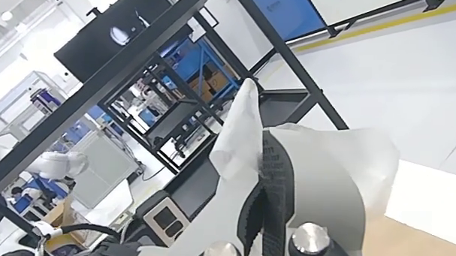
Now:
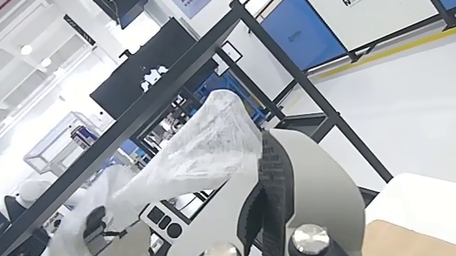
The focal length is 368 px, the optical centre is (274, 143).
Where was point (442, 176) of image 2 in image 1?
[416, 157]
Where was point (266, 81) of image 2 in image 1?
[243, 51]
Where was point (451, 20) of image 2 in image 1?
[433, 1]
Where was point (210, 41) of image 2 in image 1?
[188, 5]
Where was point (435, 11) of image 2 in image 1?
out of view
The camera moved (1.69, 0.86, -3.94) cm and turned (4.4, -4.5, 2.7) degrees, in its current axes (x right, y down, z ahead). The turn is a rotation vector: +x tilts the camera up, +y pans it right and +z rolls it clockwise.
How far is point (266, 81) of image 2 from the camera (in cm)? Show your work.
Same point in image 1: (243, 51)
Lens distortion: small
Corrected for the turn = (243, 51) rotated by (-4.4, 4.5, -2.7) degrees = (269, 82)
Shift in x = 269 − 266 = 3 px, too small to triangulate
Depth ≈ 431.0 cm
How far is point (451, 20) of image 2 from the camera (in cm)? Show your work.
Same point in image 1: (433, 1)
Lens distortion: too large to triangulate
Depth ≈ 271.0 cm
